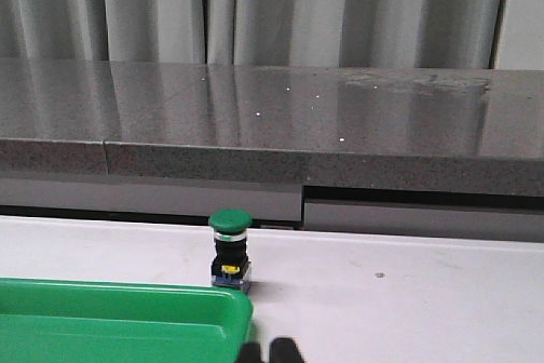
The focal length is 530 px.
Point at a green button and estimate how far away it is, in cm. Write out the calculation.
Pixel: (227, 220)
Edges: (208, 222), (250, 222)
Apparent size = 250 - 208 = 42 px
Actual size ≈ 3.6 cm
Distance = focal length * actual size / apparent size = 530 * 3.6 / 42 = 45.4 cm
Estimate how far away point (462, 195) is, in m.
0.58
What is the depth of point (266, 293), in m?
0.49
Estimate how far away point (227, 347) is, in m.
0.41
